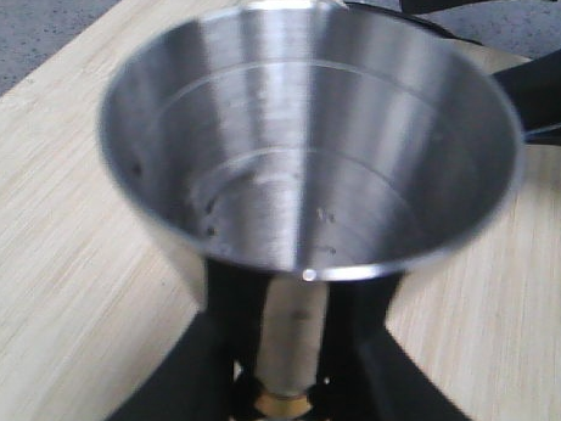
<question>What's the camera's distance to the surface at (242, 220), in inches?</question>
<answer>Around 5.0 in.</answer>
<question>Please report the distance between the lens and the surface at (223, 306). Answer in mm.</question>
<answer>It's 76 mm away.</answer>
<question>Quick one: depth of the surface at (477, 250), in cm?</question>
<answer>Looks like 22.6 cm.</answer>
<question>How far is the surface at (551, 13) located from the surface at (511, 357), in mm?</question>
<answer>Looks like 276 mm.</answer>
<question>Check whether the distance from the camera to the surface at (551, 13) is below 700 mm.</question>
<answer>yes</answer>
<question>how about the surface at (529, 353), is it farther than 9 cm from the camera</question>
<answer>yes</answer>
